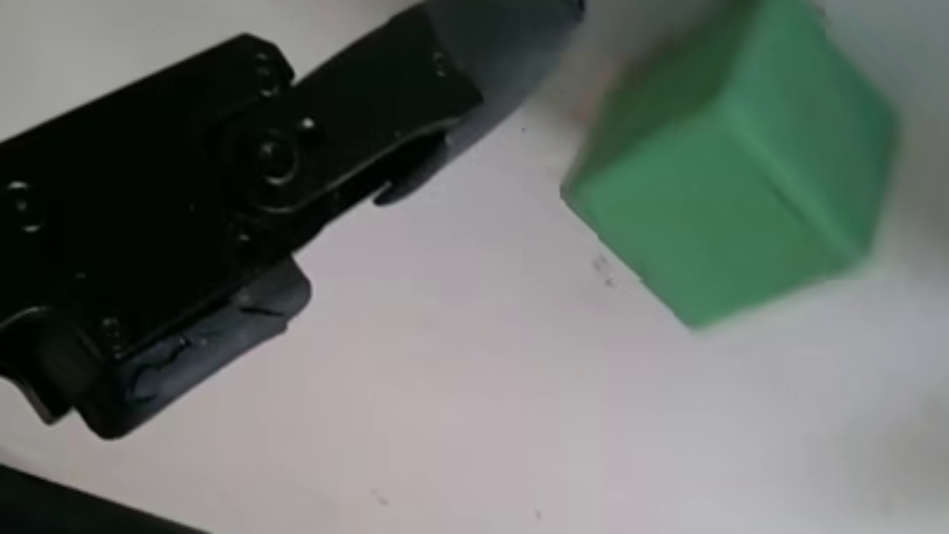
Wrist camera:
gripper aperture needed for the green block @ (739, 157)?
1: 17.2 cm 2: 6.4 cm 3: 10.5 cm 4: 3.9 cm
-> 2
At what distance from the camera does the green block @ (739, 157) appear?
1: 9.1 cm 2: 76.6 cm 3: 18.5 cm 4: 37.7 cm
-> 3
